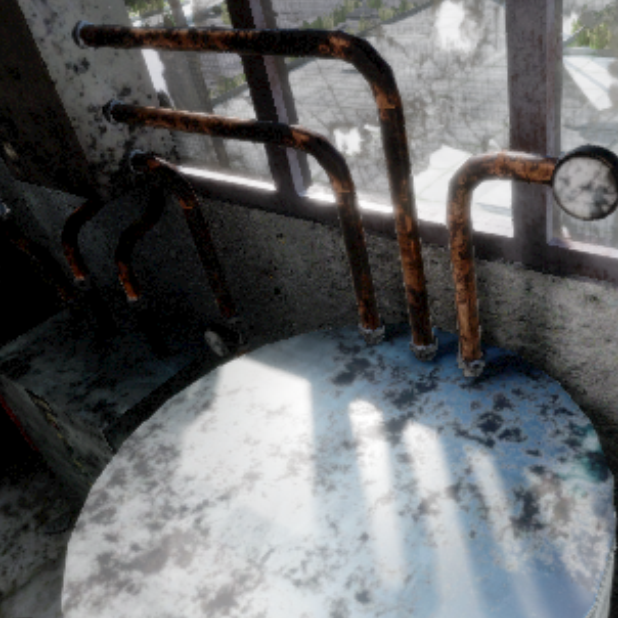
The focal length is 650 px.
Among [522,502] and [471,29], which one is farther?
[471,29]

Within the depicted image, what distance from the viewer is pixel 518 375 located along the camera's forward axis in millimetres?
2673

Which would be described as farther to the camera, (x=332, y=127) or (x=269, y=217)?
(x=332, y=127)

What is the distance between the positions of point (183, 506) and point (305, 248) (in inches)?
57.0

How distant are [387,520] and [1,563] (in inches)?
169

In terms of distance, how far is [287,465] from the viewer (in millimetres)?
2563

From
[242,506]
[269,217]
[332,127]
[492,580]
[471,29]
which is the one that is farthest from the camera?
[471,29]

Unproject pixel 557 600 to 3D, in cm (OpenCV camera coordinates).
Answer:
(75, 88, 184)

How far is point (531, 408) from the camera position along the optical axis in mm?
2502

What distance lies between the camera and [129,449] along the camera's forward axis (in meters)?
2.86

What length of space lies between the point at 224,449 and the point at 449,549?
1047 mm

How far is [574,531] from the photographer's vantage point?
201 centimetres

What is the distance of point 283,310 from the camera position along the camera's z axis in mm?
3869

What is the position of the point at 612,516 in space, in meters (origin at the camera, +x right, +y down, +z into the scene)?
(1.01, 0.69, 2.02)

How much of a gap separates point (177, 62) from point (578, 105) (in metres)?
12.3

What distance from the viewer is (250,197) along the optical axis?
3554mm

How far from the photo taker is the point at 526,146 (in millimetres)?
2285

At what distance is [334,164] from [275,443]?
3.73ft

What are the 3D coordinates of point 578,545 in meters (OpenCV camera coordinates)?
(0.87, 0.76, 1.97)

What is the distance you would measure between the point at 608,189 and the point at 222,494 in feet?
5.70

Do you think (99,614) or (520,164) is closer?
(520,164)

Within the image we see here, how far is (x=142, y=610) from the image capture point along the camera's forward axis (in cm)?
219

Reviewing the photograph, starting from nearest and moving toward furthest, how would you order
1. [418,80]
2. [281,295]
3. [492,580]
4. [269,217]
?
1. [492,580]
2. [269,217]
3. [281,295]
4. [418,80]
